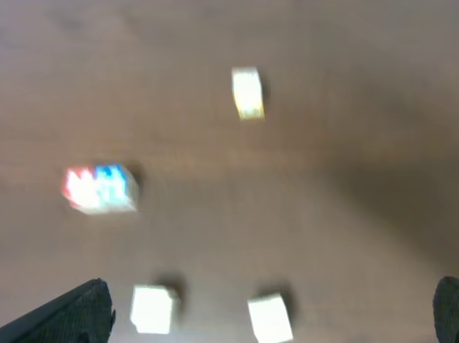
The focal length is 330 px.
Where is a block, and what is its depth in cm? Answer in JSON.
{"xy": [267, 309], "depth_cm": 29.4}
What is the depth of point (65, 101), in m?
0.42
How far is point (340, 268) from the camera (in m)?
0.33
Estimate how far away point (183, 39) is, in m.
0.44
